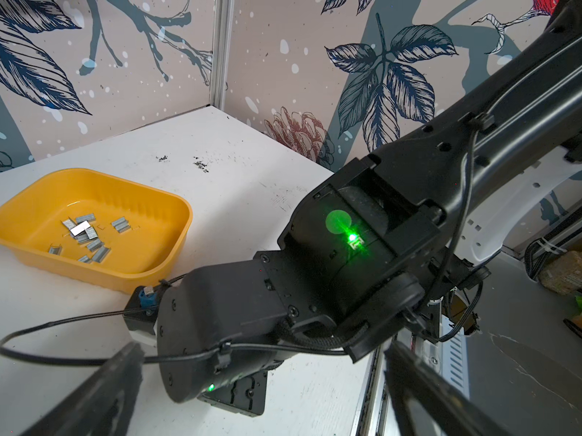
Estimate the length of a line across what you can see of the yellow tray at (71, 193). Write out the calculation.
Physical span: about 25.1 cm
Edge pixels: (7, 202), (179, 252)
Span in the image = sqrt((179 - 7)^2 + (252 - 202)^2) = 179 px
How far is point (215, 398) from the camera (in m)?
0.206
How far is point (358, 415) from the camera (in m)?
0.320
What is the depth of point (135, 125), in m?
0.692
